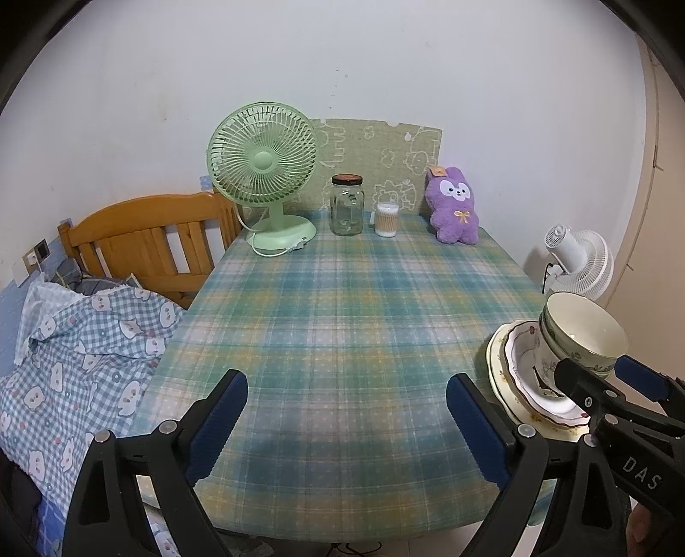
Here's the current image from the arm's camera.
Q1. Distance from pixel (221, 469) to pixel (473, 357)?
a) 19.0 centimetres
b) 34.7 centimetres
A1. b) 34.7 centimetres

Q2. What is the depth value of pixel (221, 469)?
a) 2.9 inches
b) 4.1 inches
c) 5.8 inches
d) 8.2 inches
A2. d) 8.2 inches

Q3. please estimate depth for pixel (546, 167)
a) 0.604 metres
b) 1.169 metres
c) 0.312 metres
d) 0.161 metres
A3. a) 0.604 metres

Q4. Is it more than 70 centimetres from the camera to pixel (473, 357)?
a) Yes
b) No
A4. b) No

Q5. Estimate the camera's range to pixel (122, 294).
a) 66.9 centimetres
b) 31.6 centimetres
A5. a) 66.9 centimetres

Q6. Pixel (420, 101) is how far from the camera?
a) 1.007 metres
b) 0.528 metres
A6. b) 0.528 metres

